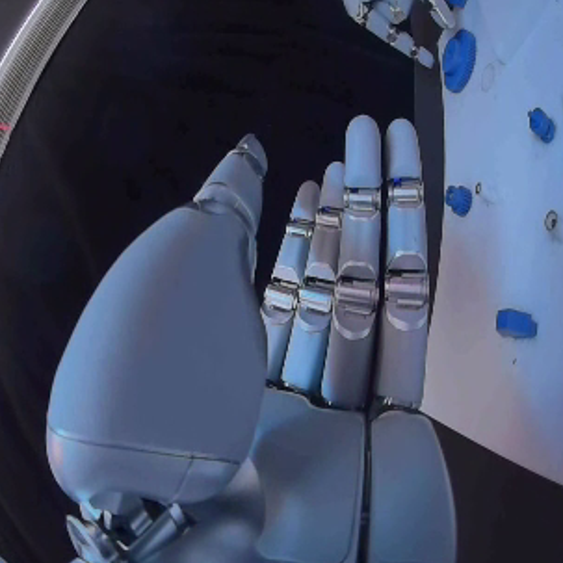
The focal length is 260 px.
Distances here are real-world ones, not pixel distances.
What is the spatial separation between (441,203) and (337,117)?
450mm

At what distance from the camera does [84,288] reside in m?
0.59

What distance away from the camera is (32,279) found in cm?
59.0

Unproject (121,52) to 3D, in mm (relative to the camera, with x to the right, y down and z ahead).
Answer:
(-581, -691, 656)

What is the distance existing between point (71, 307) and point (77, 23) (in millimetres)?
1178

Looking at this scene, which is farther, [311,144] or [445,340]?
[311,144]

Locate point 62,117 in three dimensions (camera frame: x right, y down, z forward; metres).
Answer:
(-0.839, -0.498, 0.642)

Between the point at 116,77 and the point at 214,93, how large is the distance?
426mm

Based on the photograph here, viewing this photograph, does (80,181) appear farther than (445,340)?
Yes

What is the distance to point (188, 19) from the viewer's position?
2.149ft

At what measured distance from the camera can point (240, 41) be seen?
0.64 m

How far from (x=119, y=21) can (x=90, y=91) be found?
0.32 meters

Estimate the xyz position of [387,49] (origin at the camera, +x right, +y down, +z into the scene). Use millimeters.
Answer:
(365, -560, 632)

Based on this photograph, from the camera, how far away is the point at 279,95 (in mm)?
620

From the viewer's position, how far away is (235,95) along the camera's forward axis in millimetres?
624

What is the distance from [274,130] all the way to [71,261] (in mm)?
684

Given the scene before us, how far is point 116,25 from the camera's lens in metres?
0.67

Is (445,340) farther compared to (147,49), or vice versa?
(147,49)

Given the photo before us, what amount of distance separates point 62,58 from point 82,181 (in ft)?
2.23

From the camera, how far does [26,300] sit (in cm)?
58.2

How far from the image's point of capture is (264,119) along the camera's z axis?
2.020 feet
